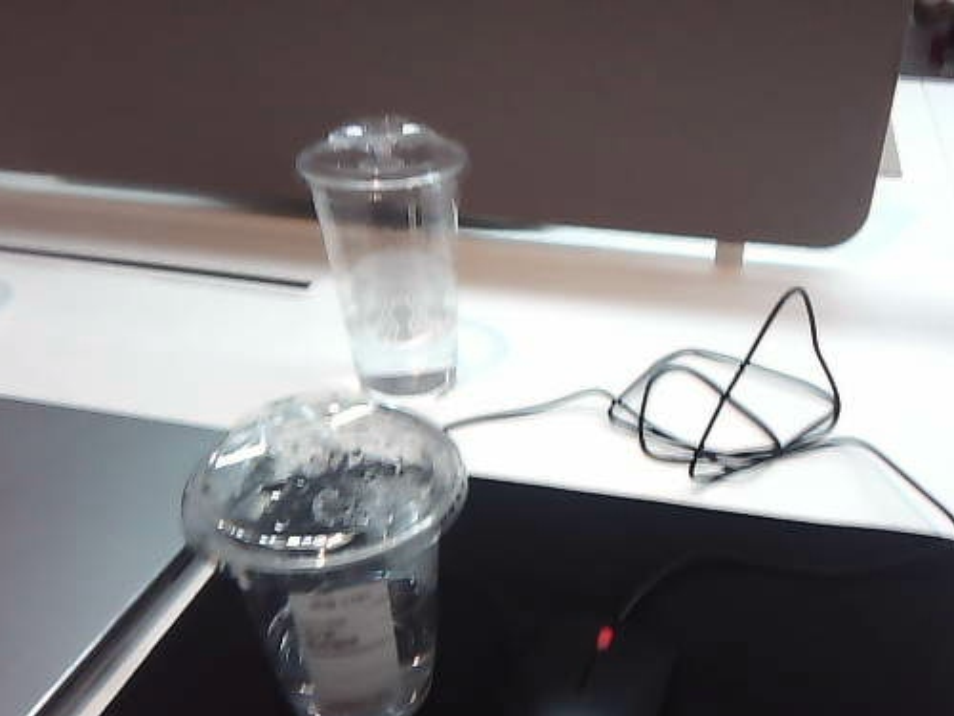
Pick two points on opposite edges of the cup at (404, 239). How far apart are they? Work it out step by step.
Actual size ≈ 16.6 cm
Edges: (370, 119), (447, 389)
Apparent size = √((447 - 370)² + (389 - 119)²) = 281 px
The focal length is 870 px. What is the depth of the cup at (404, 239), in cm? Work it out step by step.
Distance = focal length × actual size / apparent size = 870 × 16.6 / 281 = 51.4 cm
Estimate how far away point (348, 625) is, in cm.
29.8
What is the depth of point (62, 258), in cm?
74.7
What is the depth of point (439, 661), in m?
0.37
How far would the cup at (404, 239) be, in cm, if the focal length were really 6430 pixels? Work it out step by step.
Distance = focal length × actual size / apparent size = 6430 × 16.6 / 281 = 379.9 cm
